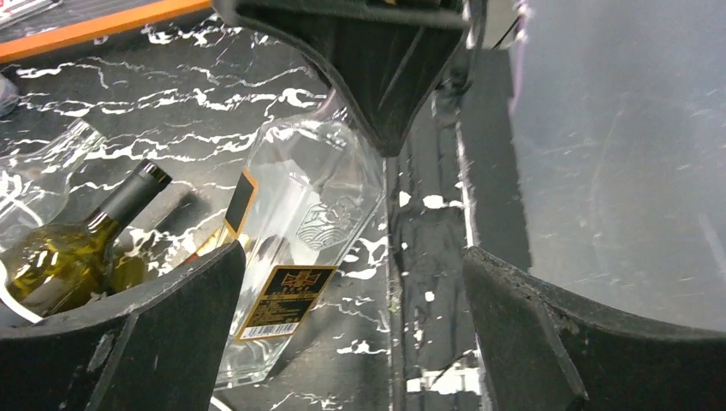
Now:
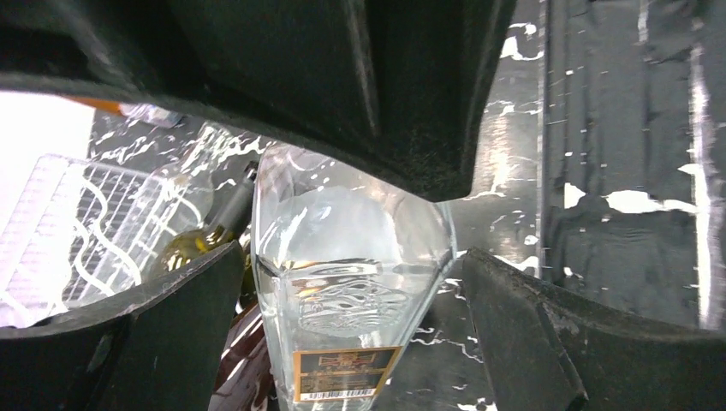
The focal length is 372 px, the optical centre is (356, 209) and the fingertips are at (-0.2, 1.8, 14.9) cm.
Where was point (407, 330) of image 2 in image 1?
[343, 251]
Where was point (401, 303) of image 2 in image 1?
[354, 222]
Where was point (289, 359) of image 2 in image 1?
[263, 276]
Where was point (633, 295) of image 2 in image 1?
[439, 256]
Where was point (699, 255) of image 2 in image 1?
[466, 230]
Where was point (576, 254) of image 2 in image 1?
[408, 234]
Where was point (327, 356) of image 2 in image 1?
[292, 273]
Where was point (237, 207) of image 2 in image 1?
[127, 199]
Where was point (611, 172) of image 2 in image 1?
[424, 185]
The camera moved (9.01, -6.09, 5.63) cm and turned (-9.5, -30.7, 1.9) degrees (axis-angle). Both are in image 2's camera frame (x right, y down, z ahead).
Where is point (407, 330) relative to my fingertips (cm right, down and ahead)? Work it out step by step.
Match in image 1: (343, 251)
Lens distortion: small
With the camera's turn undone = (343, 251) rotated by (9.5, 30.7, -1.9) degrees = (560, 186)
Disparity in x = 560 − 407 = 153 px
Pixels from centre = 560 − 356 = 204 px
Depth = (focal length × move right − pixels from centre × move ahead) / disparity = (372 × 9.01 − 204 × 5.63) / 153 = (3351.72 − 1148.52) / 153 = 2203.2 / 153 = 14.4 cm
Right of the camera = (x − centre x) × depth / focal length = (407 − 356) × 14.4 / 372 = 2.0 cm
Down from the camera = (y − centre y) × depth / focal length = (330 − 209) × 14.4 / 372 = 4.7 cm
From the fingertips = (right, down, depth) − fingertips = (2.0, 4.7, 14.4) − (-0.2, 1.8, 14.9) = (2.2, 2.9, -0.5) cm
Is that point where the fingertips would close? maybe
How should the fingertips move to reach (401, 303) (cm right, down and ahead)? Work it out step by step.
Match in image 1: (354, 222)
Lens distortion: small
With the camera's turn undone = (354, 222) rotated by (9.5, 30.7, -1.9) degrees = (575, 152)
Disparity in x = 575 − 401 = 174 px
Pixels from centre = 575 − 356 = 219 px
Depth = (focal length × move right − pixels from centre × move ahead) / disparity = (372 × 9.01 − 219 × 5.63) / 174 = (3351.72 − 1232.97) / 174 = 2118.75 / 174 = 12.2 cm
Right of the camera = (x − centre x) × depth / focal length = (401 − 356) × 12.2 / 372 = 1.5 cm
Down from the camera = (y − centre y) × depth / focal length = (303 − 209) × 12.2 / 372 = 3.1 cm
From the fingertips = (right, down, depth) − fingertips = (1.5, 3.1, 12.2) − (-0.2, 1.8, 14.9) = (1.7, 1.3, -2.7) cm
Is that point where the fingertips would close? maybe
